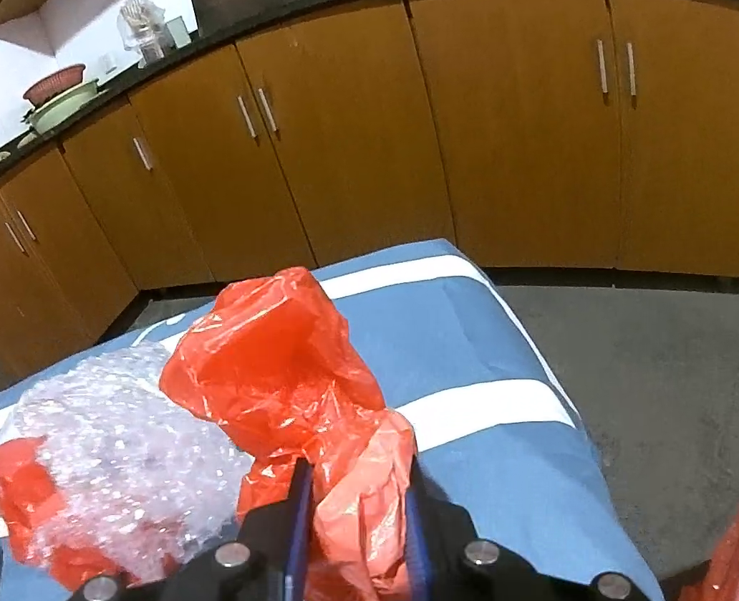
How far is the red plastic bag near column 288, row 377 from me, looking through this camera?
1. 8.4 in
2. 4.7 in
2. 4.7 in
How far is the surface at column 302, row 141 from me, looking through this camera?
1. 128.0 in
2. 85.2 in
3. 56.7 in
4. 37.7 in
4. 37.7 in
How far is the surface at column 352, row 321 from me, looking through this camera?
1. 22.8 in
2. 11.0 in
2. 11.0 in
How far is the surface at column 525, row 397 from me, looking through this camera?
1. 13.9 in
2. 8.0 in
2. 8.0 in
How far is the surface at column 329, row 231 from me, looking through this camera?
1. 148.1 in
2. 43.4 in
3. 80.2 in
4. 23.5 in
2. 43.4 in
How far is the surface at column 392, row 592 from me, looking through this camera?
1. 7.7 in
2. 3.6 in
2. 3.6 in
